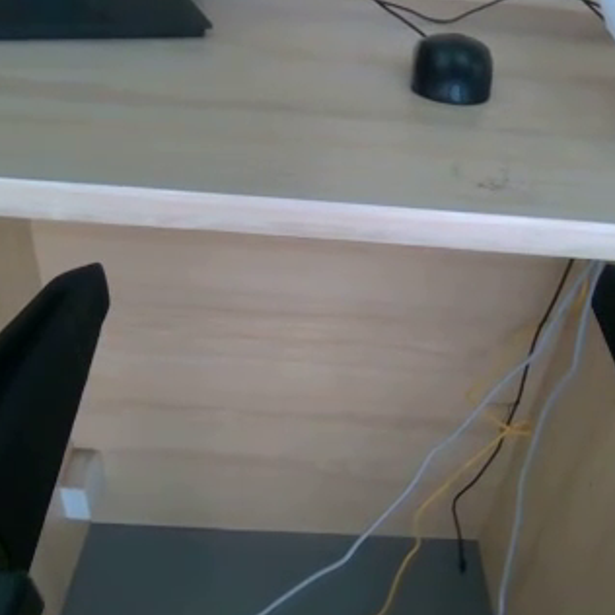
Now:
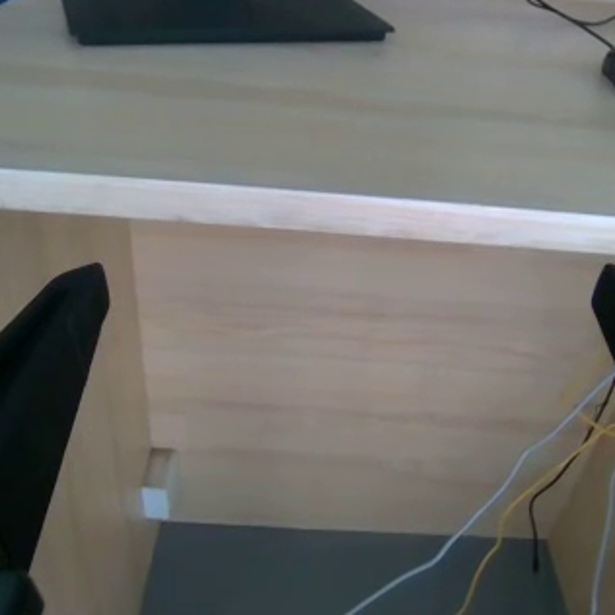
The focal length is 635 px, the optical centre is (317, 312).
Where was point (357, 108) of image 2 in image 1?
[112, 100]
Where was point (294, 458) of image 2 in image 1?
[215, 457]
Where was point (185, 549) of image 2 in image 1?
[111, 549]
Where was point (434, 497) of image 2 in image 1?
[360, 497]
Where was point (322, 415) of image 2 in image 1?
[237, 414]
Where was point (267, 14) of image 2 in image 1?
[84, 13]
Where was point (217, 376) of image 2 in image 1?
[128, 375]
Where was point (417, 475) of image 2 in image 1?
[339, 475]
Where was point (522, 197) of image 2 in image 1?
[203, 182]
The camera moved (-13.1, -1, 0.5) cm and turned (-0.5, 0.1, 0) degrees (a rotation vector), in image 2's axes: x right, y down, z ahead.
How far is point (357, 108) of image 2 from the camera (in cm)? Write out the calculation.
In image 1: (112, 100)
Lens distortion: small
With the camera's turn undone = (112, 100) rotated by (0.5, -0.1, 0) degrees = (110, 94)
Parallax in x = 110 - 357 = -247 px
Pixels from centre = 110 - 317 = -207 px
Depth = (focal length * move right - pixels from centre * move ahead) / parallax = (635 * (-13.1) - (-207) * 0.5) / (-247) = (-8318.5 - (-103.5)) / (-247) = -8215 / (-247) = 33.3 cm
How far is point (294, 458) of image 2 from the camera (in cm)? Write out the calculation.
In image 1: (215, 457)
Lens distortion: small
With the camera's turn undone = (215, 457) rotated by (0.5, -0.1, 0) degrees = (214, 451)
Parallax in x = 214 - 294 = -80 px
Pixels from centre = 214 - 317 = -103 px
Depth = (focal length * move right - pixels from centre * move ahead) / parallax = (635 * (-13.1) - (-103) * 0.5) / (-80) = (-8318.5 - (-51.5)) / (-80) = -8267 / (-80) = 103.3 cm
